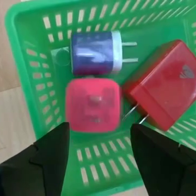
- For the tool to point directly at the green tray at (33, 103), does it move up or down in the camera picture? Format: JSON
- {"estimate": "up"}
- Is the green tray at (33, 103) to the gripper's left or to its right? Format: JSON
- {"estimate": "left"}
